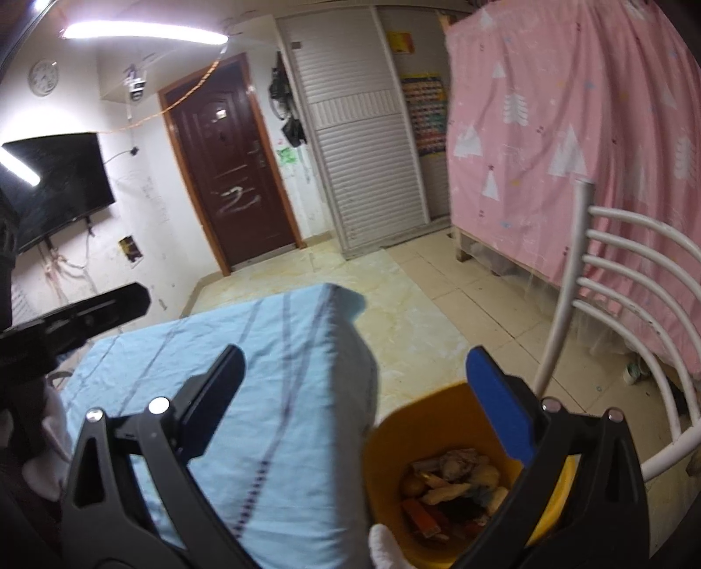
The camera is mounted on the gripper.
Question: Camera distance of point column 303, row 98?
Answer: about 153.9 centimeters

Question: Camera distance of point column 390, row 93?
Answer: about 165.2 centimeters

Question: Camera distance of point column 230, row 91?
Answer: about 185.5 centimeters

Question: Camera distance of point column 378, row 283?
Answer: about 175.7 centimeters

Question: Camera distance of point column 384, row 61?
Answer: about 152.4 centimeters

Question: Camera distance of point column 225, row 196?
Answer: about 228.7 centimeters

